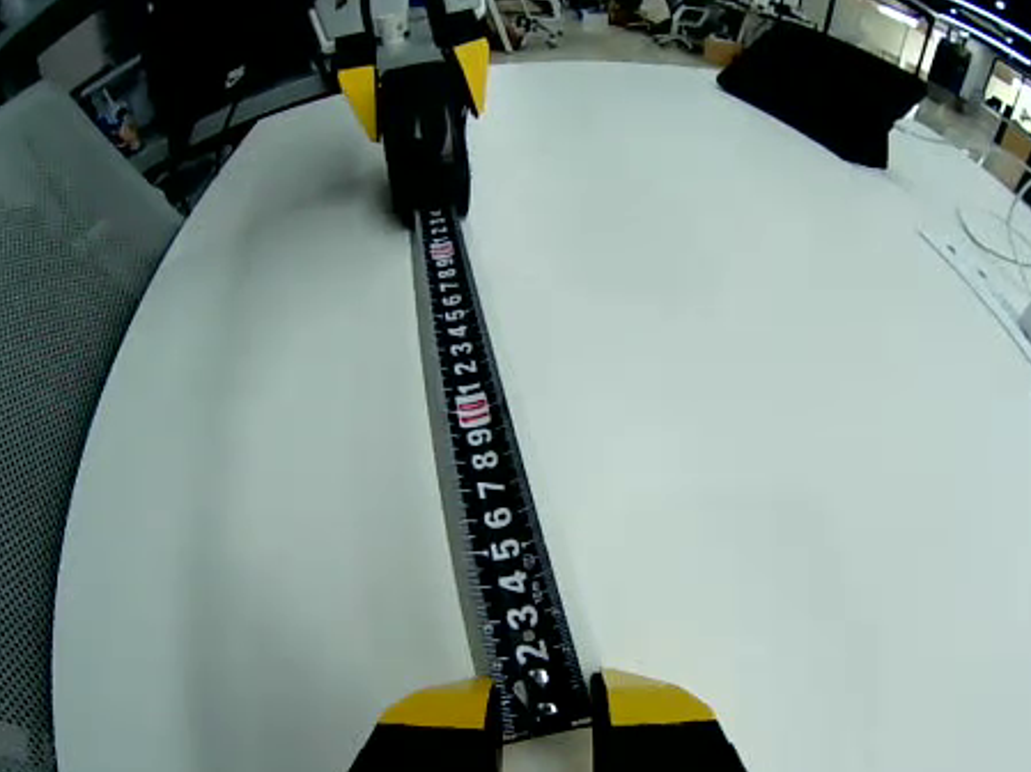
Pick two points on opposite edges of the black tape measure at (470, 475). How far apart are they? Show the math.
True size ≈ 2.6 cm
Opposite edges: (441, 484), (521, 462)
Apparent size = sqrt((521 - 441)^2 + (484 - 462)^2) = 83 px
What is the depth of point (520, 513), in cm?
14.5
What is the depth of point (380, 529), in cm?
15.0
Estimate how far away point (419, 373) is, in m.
0.185
